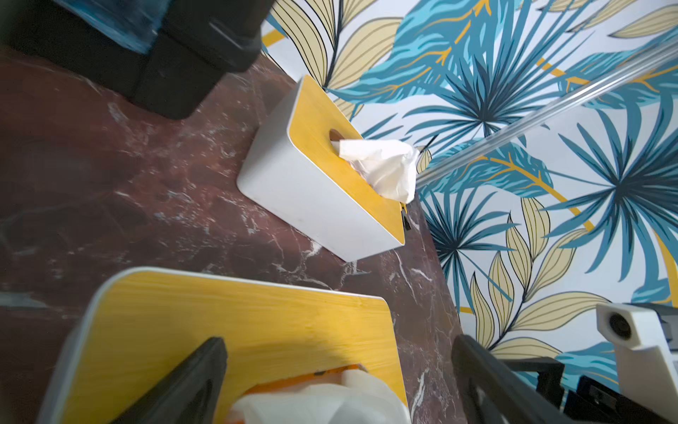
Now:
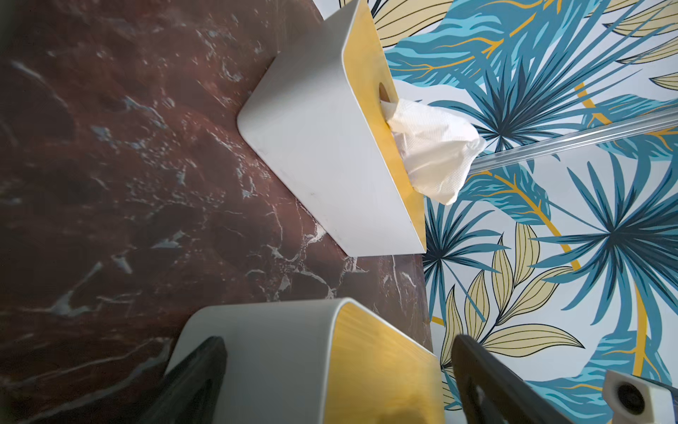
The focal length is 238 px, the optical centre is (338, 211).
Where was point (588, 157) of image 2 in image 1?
[576, 119]
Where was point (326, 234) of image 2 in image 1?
[322, 248]
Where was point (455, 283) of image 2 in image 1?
[474, 270]
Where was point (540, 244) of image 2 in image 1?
[549, 213]
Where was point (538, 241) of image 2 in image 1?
[546, 211]
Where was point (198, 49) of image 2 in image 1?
[204, 145]
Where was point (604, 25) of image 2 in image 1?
[538, 10]
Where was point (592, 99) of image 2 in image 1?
[559, 68]
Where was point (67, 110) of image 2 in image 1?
[142, 208]
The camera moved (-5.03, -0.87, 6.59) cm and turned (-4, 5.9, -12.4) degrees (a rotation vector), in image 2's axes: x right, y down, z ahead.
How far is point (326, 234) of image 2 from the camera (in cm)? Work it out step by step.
Match in image 1: (322, 248)
Lens distortion: small
With the camera's turn undone = (322, 248) rotated by (4, -5.9, 12.4) degrees = (292, 225)
Disparity in x = 292 - 326 = -34 px
Pixels from centre = 292 - 338 = -46 px
Depth = (focal length * move right - pixels from centre * move ahead) / disparity = (238 * (-5.03) - (-46) * 6.59) / (-34) = (-1197.14 - (-303.14)) / (-34) = -894 / (-34) = 26.3 cm
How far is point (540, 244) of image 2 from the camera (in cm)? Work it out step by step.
Match in image 1: (549, 213)
Lens distortion: small
With the camera's turn undone = (549, 213) rotated by (4, -5.9, 12.4) degrees = (505, 236)
Disparity in x = 505 - 540 = -35 px
Pixels from centre = 505 - 338 = 167 px
Depth = (focal length * move right - pixels from centre * move ahead) / disparity = (238 * (-5.03) - 167 * 6.59) / (-35) = (-1197.14 - 1100.53) / (-35) = -2297.67 / (-35) = 65.6 cm
